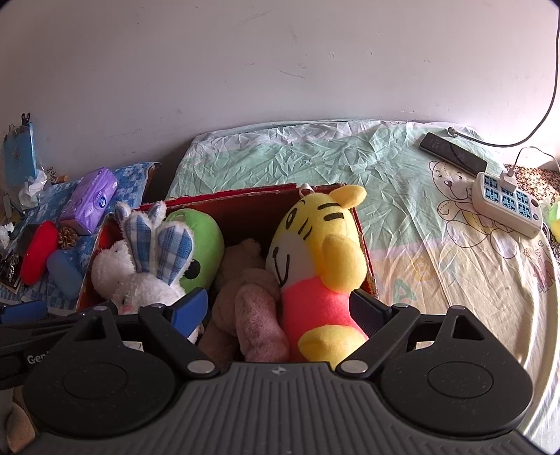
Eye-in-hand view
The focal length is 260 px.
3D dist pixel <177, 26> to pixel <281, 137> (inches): 13.8
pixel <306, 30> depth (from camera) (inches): 16.4
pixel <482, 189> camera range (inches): 14.4
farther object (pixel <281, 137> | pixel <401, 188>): pixel <281, 137>
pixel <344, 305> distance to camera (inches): 7.1
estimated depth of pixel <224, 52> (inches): 18.0
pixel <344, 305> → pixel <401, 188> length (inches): 12.8
